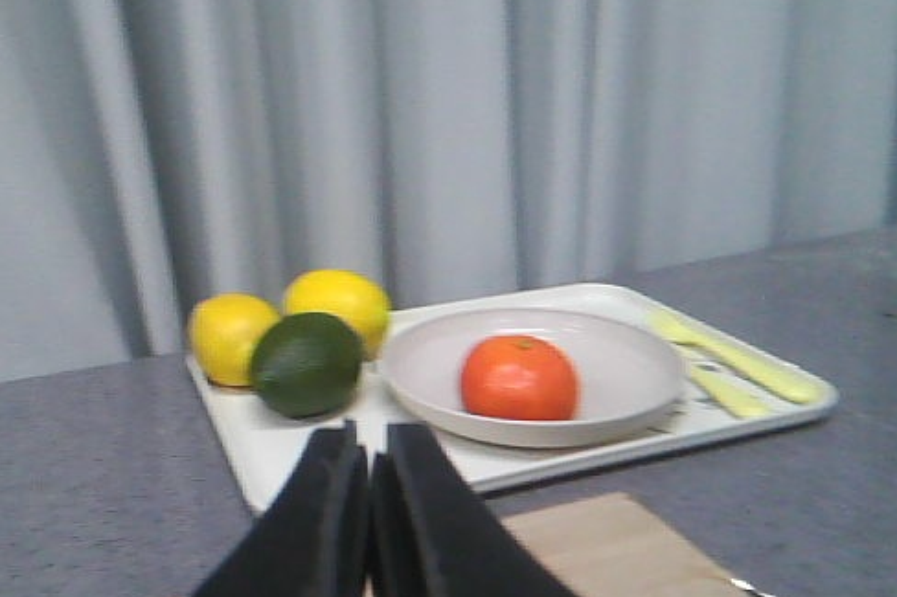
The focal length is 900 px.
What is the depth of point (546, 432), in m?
0.505
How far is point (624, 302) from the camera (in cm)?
76.5
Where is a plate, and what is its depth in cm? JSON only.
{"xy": [631, 373], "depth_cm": 62.2}
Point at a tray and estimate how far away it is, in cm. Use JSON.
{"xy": [263, 443], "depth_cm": 55.6}
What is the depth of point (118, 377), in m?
0.673
